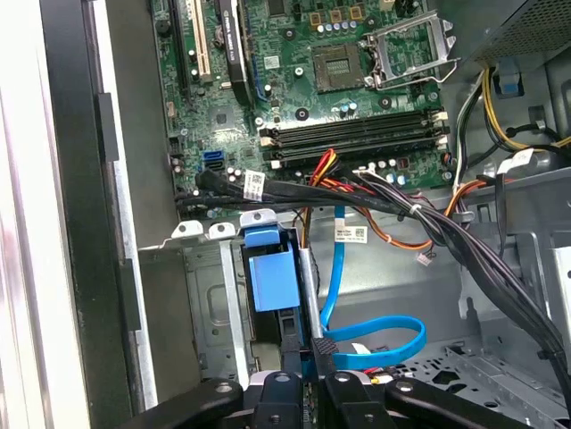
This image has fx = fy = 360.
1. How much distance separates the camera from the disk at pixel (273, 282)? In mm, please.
168 mm
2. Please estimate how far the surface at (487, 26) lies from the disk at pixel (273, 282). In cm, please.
24.0 cm
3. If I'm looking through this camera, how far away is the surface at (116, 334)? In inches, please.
5.9 in
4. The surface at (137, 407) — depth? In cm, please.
15.2 cm
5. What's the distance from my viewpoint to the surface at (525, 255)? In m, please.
0.262 m
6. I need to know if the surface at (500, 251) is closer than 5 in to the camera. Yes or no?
no
